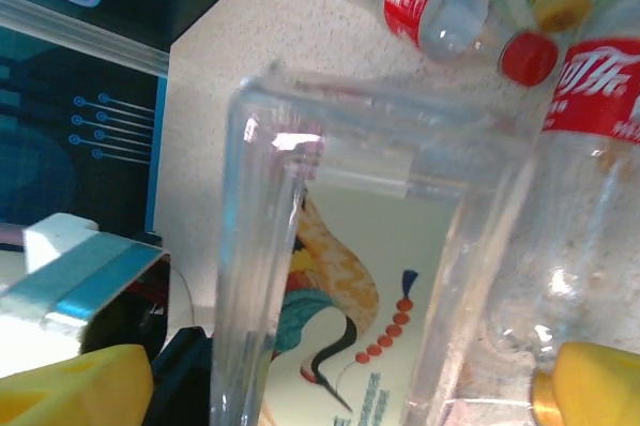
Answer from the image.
### Keeping the tall bottle at (x=429, y=1) where it is, which way must the Coca-Cola bottle at (x=610, y=146) be moved to reach it, right or left?
Left.

### Should the gripper move down or up in the image if it needs to close in on the Coca-Cola bottle at (x=610, y=146)?
Up.

### To bring the Coca-Cola bottle at (x=610, y=146) over to the tall bottle at (x=429, y=1), does the robot need to move it down or up in the image?
Up.

### Would moving the gripper ahead by 150 millimeters leave its fingertips short of the Coca-Cola bottle at (x=610, y=146)? Reply YES or NO.
NO.

